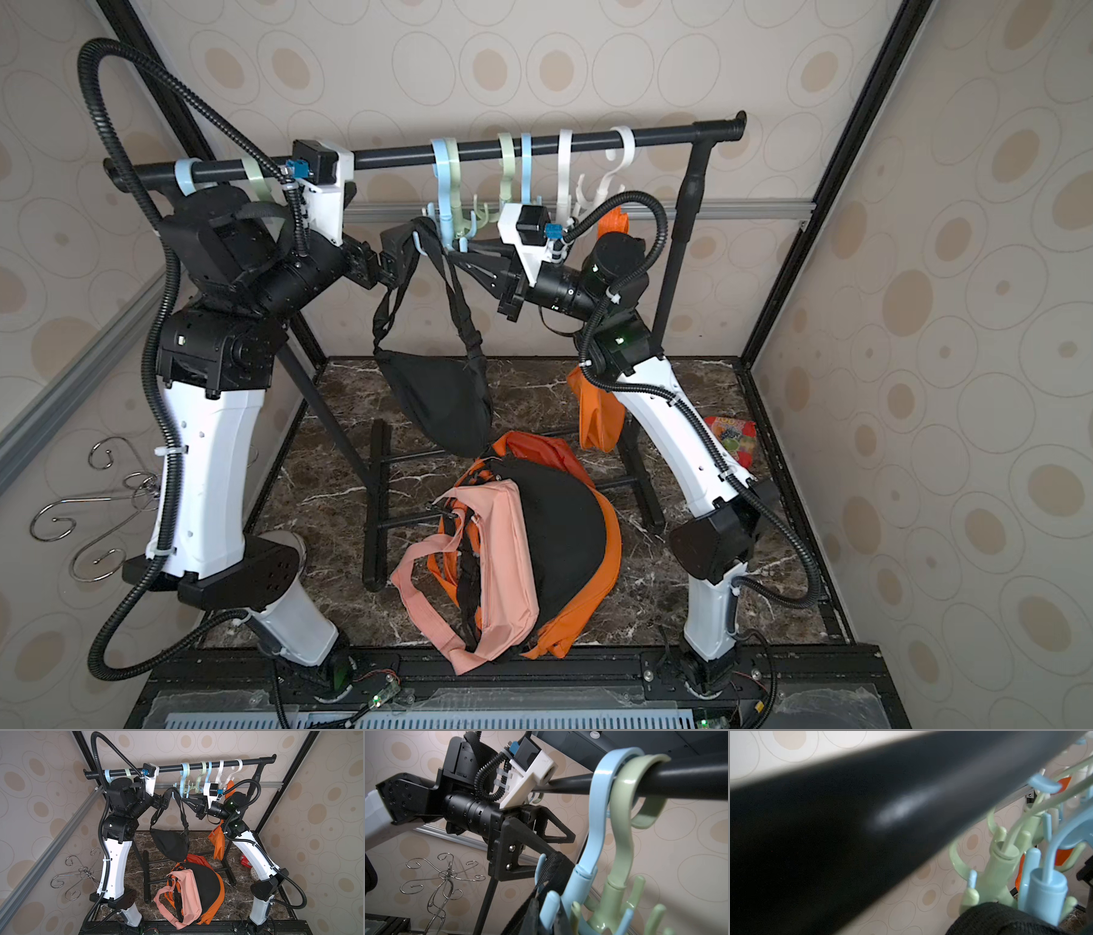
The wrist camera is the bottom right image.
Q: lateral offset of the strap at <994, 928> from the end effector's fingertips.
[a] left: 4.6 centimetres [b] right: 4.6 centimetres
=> [b] right: 4.6 centimetres
